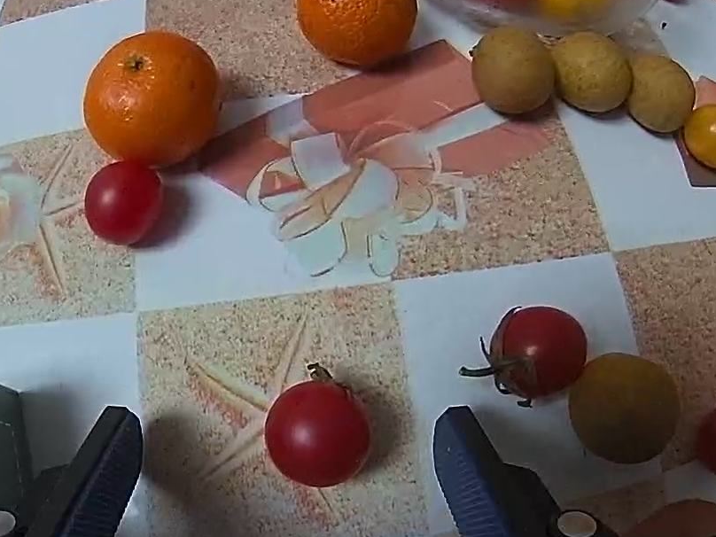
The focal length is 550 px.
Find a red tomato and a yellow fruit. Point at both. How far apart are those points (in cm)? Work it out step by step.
Red tomato: pixel (127, 193), depth: about 13.1 cm
Yellow fruit: pixel (594, 73), depth: about 13.6 cm
Gap in the image plane: about 13.6 cm
Depth gap = 13.6 - 13.1 = 0.5 cm
Distance = sqrt(gap in the image plane^2 + depth gap^2) = sqrt(13.6^2 + 0.5^2) = 13.6 cm
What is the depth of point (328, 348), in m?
0.131
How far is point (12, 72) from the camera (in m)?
0.174
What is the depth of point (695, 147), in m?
0.138
